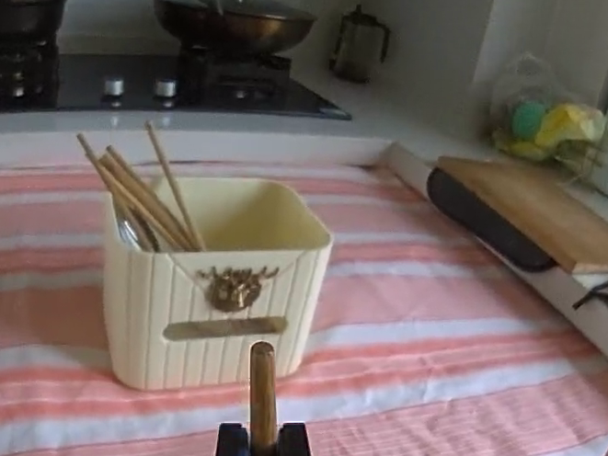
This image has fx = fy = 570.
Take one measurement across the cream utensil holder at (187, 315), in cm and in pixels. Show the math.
True span ≈ 17.9 cm
Edge pixels: (217, 178), (217, 383)
Span in the image = 383 − 178 = 205 px
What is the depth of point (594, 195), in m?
0.95
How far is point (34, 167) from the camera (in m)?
0.73
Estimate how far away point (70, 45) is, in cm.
115.6
